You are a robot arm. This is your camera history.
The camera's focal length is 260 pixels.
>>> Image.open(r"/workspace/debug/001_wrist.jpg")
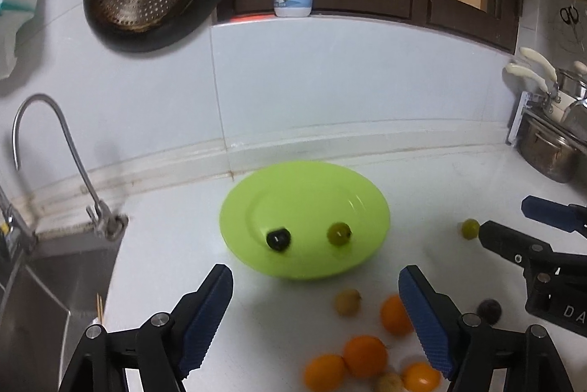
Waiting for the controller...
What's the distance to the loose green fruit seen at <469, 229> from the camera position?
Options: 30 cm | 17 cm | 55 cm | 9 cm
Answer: 30 cm
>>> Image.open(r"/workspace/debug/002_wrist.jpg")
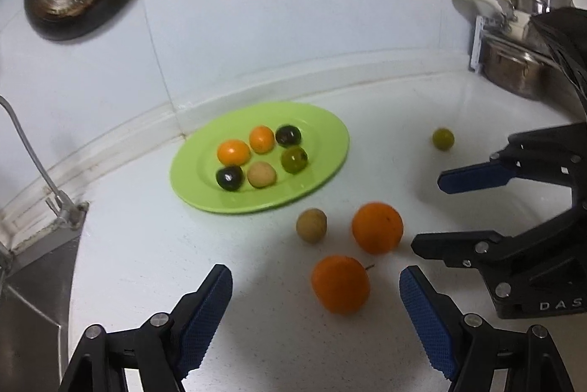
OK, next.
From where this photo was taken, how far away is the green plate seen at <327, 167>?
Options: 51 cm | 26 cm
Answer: 26 cm
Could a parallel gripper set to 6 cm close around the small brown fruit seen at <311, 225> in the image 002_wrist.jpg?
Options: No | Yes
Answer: Yes
